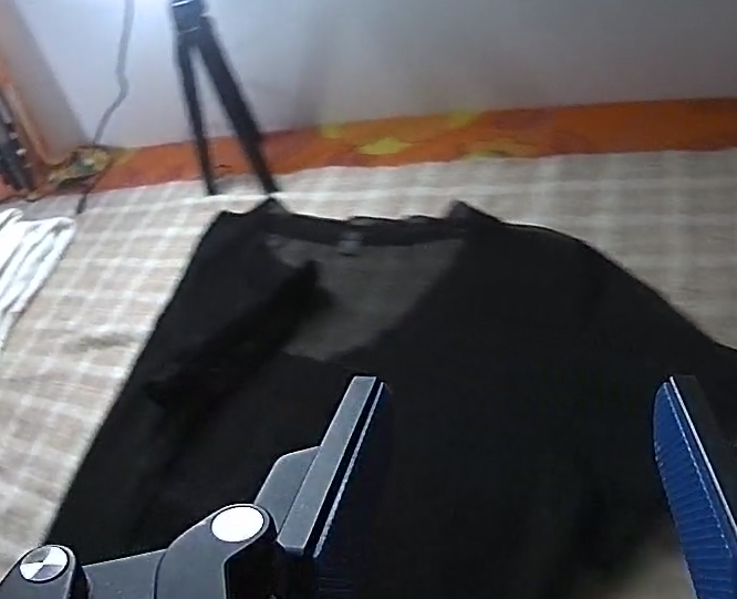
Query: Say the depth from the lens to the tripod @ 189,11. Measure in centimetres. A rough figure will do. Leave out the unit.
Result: 50
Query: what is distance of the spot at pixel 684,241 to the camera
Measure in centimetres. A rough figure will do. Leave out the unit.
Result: 38
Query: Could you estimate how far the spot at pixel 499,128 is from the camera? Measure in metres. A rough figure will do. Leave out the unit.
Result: 0.54
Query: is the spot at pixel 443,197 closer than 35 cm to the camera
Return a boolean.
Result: false
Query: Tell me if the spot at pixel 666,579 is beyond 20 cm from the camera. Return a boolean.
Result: true
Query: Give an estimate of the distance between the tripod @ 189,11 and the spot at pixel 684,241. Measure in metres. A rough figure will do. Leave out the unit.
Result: 0.41
